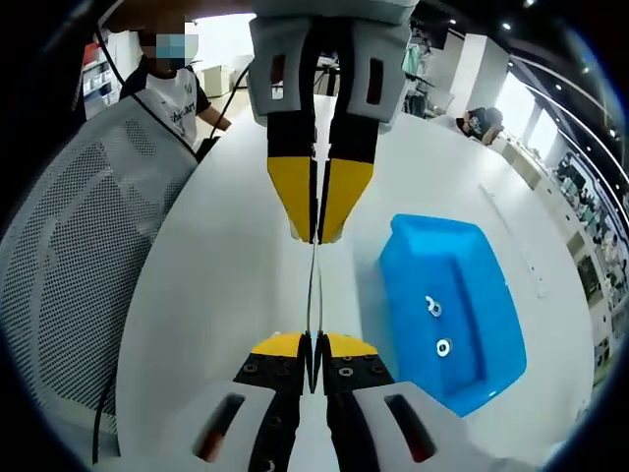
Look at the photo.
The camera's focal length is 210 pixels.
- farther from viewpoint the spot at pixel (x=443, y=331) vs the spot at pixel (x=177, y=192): The spot at pixel (x=177, y=192).
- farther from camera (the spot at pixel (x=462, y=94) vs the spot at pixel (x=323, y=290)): The spot at pixel (x=462, y=94).
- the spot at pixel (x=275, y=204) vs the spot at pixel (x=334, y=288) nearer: The spot at pixel (x=334, y=288).
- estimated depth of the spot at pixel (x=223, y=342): 13.7 cm.
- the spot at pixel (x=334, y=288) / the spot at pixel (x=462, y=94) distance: 439.2 cm.
